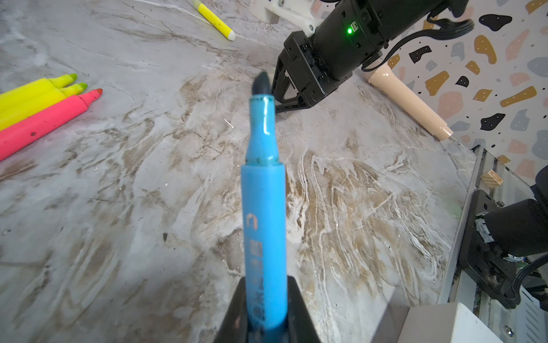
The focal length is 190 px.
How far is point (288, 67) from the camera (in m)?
0.21
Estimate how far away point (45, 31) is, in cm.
23.7
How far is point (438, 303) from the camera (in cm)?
21.7
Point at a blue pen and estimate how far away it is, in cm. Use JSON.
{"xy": [263, 170], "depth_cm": 5.8}
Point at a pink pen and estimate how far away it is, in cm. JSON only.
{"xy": [69, 109], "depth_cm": 18.2}
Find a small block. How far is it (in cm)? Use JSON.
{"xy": [489, 177], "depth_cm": 39.3}
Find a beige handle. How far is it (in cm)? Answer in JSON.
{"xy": [383, 79], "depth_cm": 44.0}
